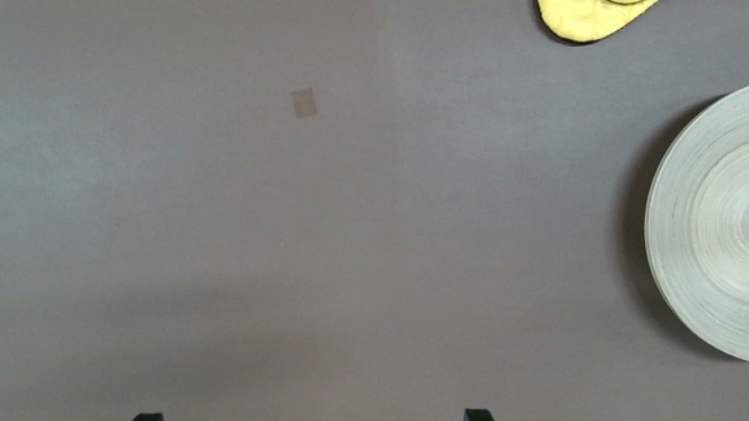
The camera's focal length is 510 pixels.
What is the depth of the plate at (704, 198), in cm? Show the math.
True size ≈ 23.5 cm
Opposite edges: (702, 112), (702, 338)
Size in pixels = 338 - 112 = 226 px
Depth = focal length · true size / size in pixels = 510 · 23.5 / 226 = 53.0 cm
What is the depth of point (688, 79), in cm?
54.1
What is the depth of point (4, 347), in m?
0.585
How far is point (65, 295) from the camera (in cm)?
57.8
